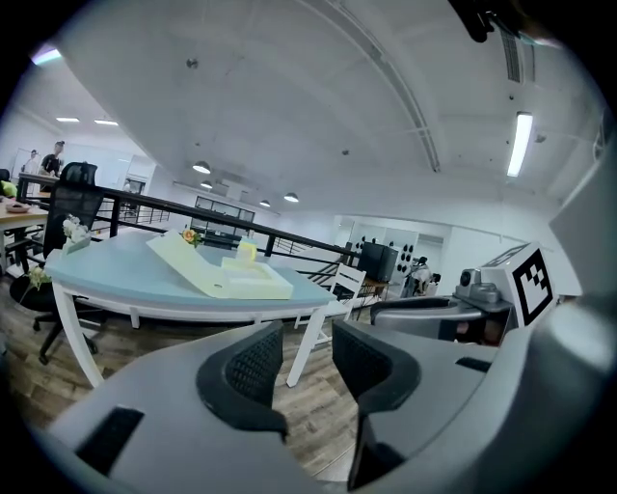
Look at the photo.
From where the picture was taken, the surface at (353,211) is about 14 feet away.
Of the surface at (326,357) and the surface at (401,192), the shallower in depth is the surface at (326,357).
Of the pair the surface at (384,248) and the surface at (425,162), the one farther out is the surface at (425,162).
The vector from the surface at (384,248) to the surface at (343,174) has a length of 12 feet.
